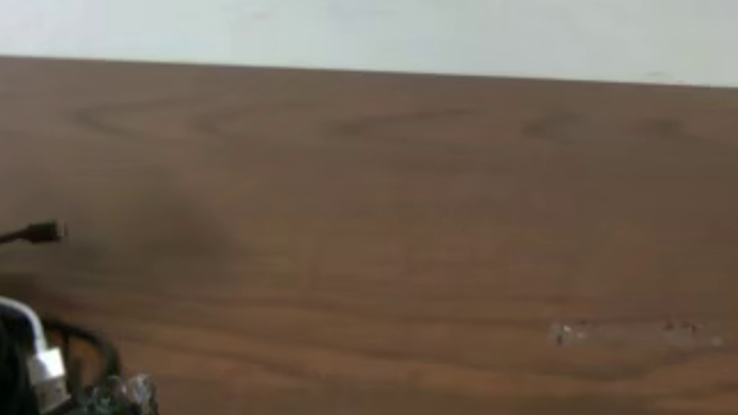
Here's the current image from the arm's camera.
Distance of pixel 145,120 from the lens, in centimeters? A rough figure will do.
58 cm
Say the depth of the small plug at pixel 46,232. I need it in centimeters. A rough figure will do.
45 cm
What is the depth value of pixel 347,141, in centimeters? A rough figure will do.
53 cm
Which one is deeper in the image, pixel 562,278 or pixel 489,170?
pixel 489,170
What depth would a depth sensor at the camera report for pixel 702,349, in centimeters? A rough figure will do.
33 cm
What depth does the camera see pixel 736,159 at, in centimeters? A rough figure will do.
48 cm
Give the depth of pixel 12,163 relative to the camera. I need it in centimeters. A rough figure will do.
53 cm
